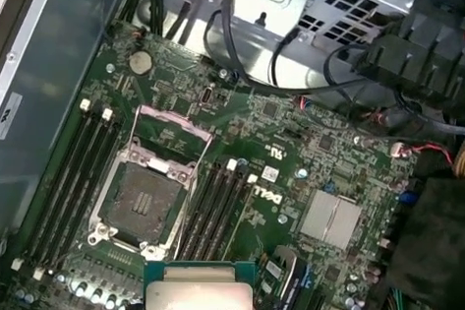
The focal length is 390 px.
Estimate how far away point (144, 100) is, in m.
0.350
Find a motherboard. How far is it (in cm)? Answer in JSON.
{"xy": [176, 163], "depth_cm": 33.8}
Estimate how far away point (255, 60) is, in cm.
36.7
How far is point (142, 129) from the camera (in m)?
0.349
